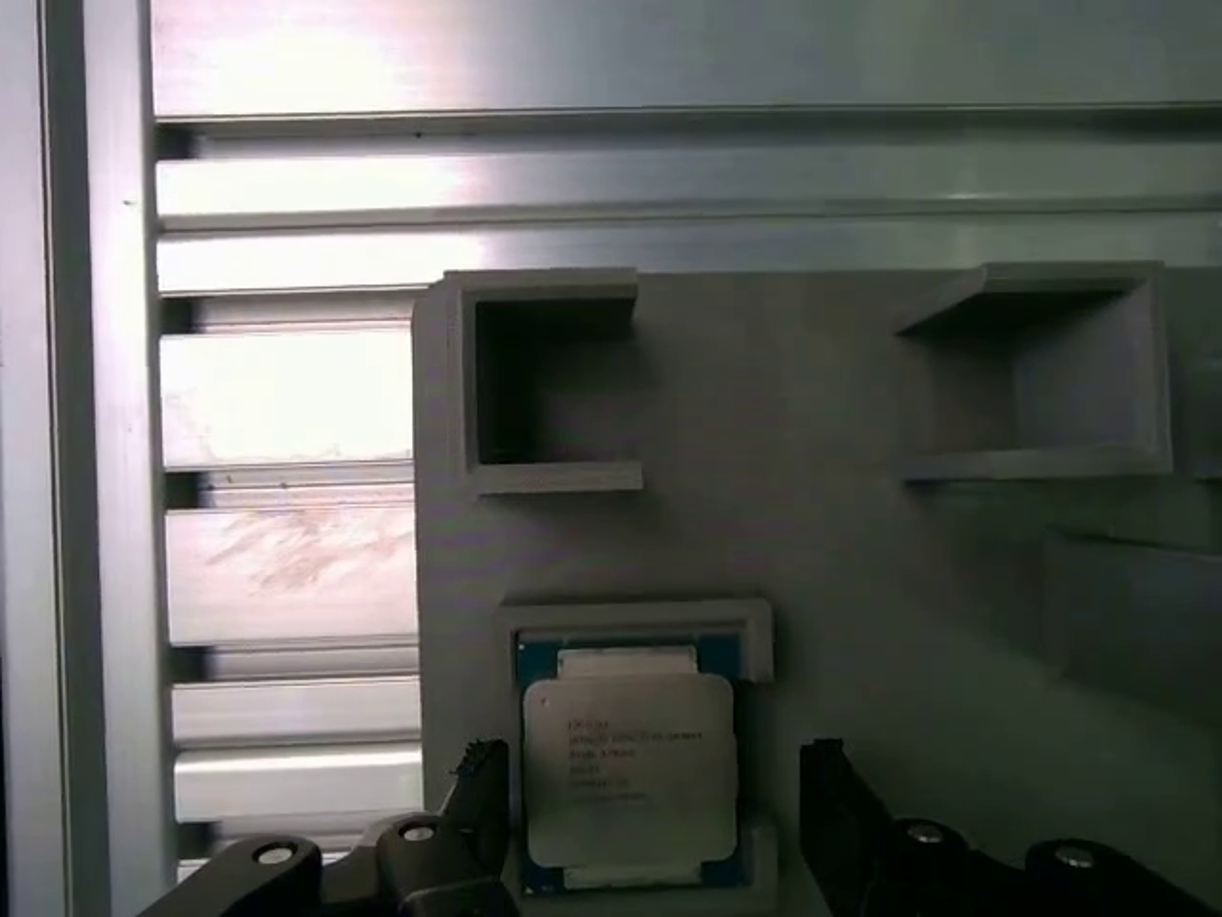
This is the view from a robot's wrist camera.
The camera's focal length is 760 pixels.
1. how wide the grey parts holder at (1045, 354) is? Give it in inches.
I'd estimate 1.8 in.
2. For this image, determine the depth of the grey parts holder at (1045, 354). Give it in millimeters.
Estimated at 157 mm.
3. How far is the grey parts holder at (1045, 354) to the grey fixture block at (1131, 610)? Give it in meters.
Around 0.054 m, point to point.
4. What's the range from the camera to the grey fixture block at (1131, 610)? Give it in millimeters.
That's 147 mm.
